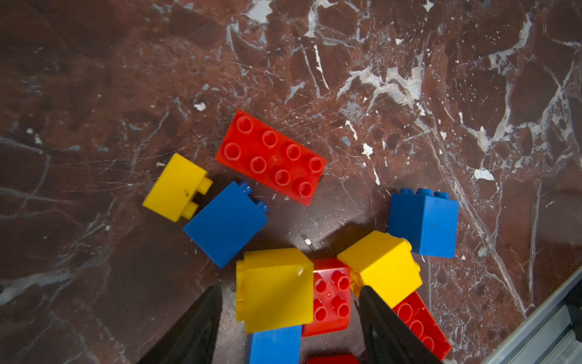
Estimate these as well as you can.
Input: Looking from the camera, should the label 'the blue brick @ (231, 219) is on the right of the yellow brick @ (380, 262)' be rejected?
Output: yes
Input: Once the image is turned upside down by a half-turn rotation, is the yellow brick @ (380, 262) on the left or right of the red lego @ (255, 150)?
Output: left
